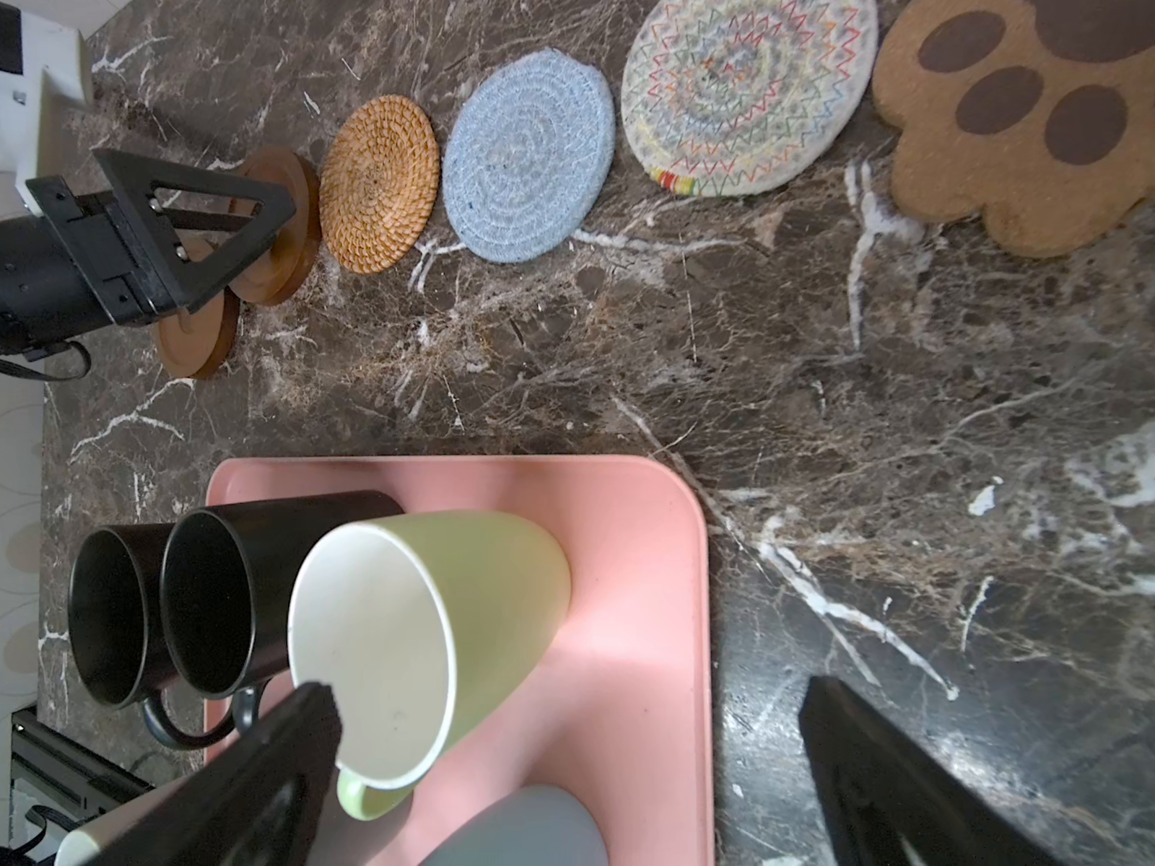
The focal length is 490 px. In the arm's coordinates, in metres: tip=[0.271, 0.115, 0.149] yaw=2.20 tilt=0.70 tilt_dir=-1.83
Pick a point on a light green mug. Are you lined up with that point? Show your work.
Light green mug: at (409, 629)
Going straight down, the gripper lands at: (703, 573)
Gap right in the picture ≈ -0.117 m
Gap up in the picture ≈ -0.025 m
Picture right, in the arm's axes = (cos(yaw), sin(yaw)) = (cos(2.20), sin(2.20)) = (-0.589, 0.808)
Picture up, in the arm's axes = (-sin(yaw), cos(yaw)) = (-0.808, -0.589)
Move = gap right × picture right + gap up × picture up = -0.117 × (-0.589, 0.808) + (-0.025) × (-0.808, -0.589) = (0.089, -0.080) m
Goal = tip + move = (0.271, 0.115) + (0.089, -0.080) = (0.360, 0.035) m
Distance to move = √(0.089² + (-0.080)²) = 0.120 m
Lined up (within 0.02 m)? 0.120 ≥ 0.02, so no
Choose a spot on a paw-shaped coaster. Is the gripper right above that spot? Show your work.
Paw-shaped coaster: at (1069, 110)
Going straight down, the gripper lands at: (703, 573)
Gap right in the picture ≈ 0.122 m
Gap up in the picture ≈ 0.155 m
Picture right, in the arm's axes = (cos(yaw), sin(yaw)) = (cos(2.20), sin(2.20)) = (-0.589, 0.808)
Picture up, in the arm's axes = (-sin(yaw), cos(yaw)) = (-0.808, -0.589)
Move = gap right × picture right + gap up × picture up = 0.122 × (-0.589, 0.808) + 0.155 × (-0.808, -0.589) = (-0.197, 0.007) m
Goal = tip + move = (0.271, 0.115) + (-0.197, 0.007) = (0.074, 0.122) m
Distance to move = √((-0.197)² + 0.007²) = 0.197 m
Lined up (within 0.02 m)? 0.197 ≥ 0.02, so no
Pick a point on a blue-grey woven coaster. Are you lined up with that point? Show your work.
Blue-grey woven coaster: at (530, 149)
Going straight down, the gripper lands at: (703, 573)
Gap right in the picture ≈ -0.089 m
Gap up in the picture ≈ 0.201 m
Picture right, in the arm's axes = (cos(yaw), sin(yaw)) = (cos(2.20), sin(2.20)) = (-0.589, 0.808)
Picture up, in the arm's axes = (-sin(yaw), cos(yaw)) = (-0.808, -0.589)
Move = gap right × picture right + gap up × picture up = -0.089 × (-0.589, 0.808) + 0.201 × (-0.808, -0.589) = (-0.110, -0.190) m
Goal = tip + move = (0.271, 0.115) + (-0.110, -0.190) = (0.161, -0.075) m
Distance to move = √((-0.110)² + (-0.190)²) = 0.220 m
Lined up (within 0.02 m)? 0.220 ≥ 0.02, so no
